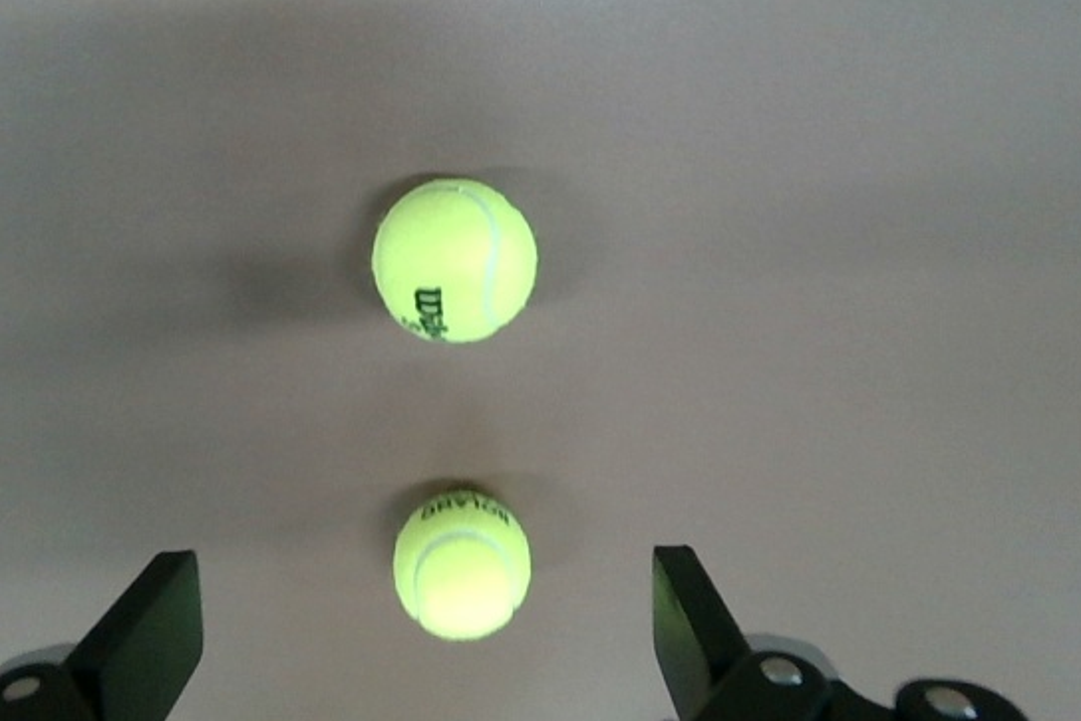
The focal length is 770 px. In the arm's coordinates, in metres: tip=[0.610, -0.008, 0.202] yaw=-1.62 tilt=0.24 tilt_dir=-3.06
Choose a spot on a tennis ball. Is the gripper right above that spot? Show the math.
Tennis ball: at (454, 257)
Where the gripper would land: (433, 308)
Error right in the picture ≈ 0.008 m
Error up in the picture ≈ 0.020 m
Picture right, in the arm's axes = (cos(yaw), sin(yaw)) = (cos(-1.62), sin(-1.62)) = (-0.049, -0.999)
Picture up, in the arm's axes = (-sin(yaw), cos(yaw)) = (0.999, -0.049)
Move = error right · picture right + error up · picture up = 0.008 · (-0.049, -0.999) + 0.020 · (0.999, -0.049) = (0.020, -0.009) m
Target = tip + move = (0.610, -0.008) + (0.020, -0.009) = (0.630, -0.017) m
Distance to move = √(0.020² + (-0.009)²) = 0.022 m
Lined up (within 0.02 m)? 0.022 ≥ 0.02, so no
